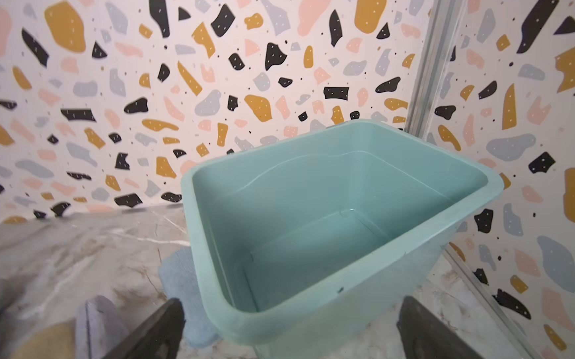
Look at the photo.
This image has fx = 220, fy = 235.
[request] Depth to the surface at (53, 179), please.
a. 68.6 cm
b. 96.8 cm
c. 48.7 cm
[reply] c.
[request] what is distance between the surface at (442, 63) and the surface at (261, 261)
a. 45.2 cm
b. 69.8 cm
[reply] a.
[request] Next, the distance between the surface at (282, 194) and the surface at (260, 204).
a. 5.3 cm
b. 2.7 cm
c. 3.8 cm
d. 1.9 cm
[reply] c.
[request] What distance is there between the surface at (444, 263) and the surface at (53, 179)?
a. 77.4 cm
b. 162.9 cm
[reply] a.
[request] In this photo, does the surface at (282, 194) lie less than 85 cm from the point the shot was taken from?
a. No
b. Yes
[reply] b.
[request] Could you estimate how far the surface at (264, 170) is from the camera?
a. 16.9 cm
b. 61.5 cm
c. 32.3 cm
[reply] c.
[request] Give the depth of the surface at (261, 261) relative to the camera.
a. 18.2 cm
b. 36.2 cm
[reply] b.
[request] Report the depth value at the surface at (442, 63).
a. 39.4 cm
b. 80.5 cm
c. 164.3 cm
[reply] a.
